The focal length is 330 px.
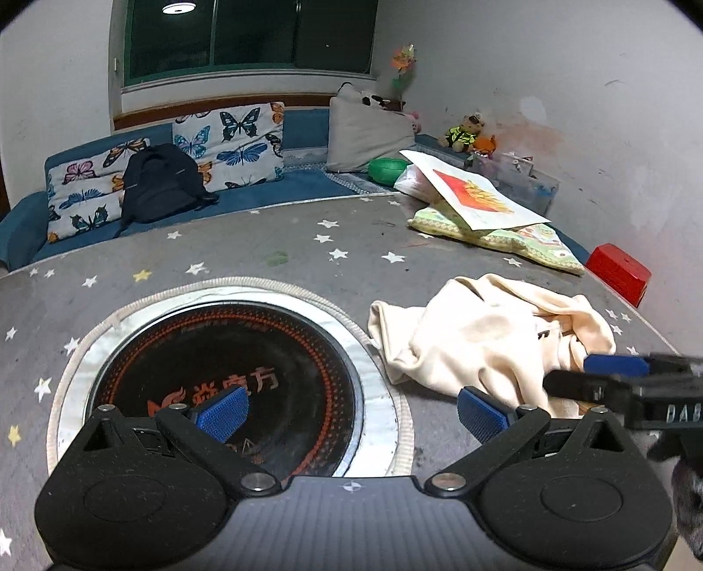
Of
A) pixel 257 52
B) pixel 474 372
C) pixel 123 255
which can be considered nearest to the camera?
pixel 474 372

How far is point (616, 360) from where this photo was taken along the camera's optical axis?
18.9 cm

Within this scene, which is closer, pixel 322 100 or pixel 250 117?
pixel 250 117

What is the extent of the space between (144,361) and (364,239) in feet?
1.047

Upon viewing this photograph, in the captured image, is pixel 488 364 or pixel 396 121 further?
pixel 396 121

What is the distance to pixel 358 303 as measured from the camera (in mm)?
337

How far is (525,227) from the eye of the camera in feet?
1.716

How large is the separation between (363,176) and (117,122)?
1.563 meters

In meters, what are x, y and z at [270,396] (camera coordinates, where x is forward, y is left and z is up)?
(0.242, 0.065, -0.069)

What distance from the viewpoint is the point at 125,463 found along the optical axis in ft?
0.179

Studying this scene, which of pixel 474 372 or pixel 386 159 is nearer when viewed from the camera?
pixel 474 372

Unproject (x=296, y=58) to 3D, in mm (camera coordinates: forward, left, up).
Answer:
(2035, 464, 2006)

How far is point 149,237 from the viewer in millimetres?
411

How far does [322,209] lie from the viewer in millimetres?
520

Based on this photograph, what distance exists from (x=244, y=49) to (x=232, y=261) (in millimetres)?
2479

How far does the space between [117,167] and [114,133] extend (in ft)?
1.330

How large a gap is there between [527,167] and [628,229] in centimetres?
59.7

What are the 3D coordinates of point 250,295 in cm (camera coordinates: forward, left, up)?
(33.5, 11.0, 1.3)

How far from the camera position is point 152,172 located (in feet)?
3.689

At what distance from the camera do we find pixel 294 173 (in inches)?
67.34

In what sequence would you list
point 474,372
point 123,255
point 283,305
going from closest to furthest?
point 474,372, point 283,305, point 123,255

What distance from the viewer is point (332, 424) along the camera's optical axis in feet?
0.746

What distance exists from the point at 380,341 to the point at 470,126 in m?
1.946
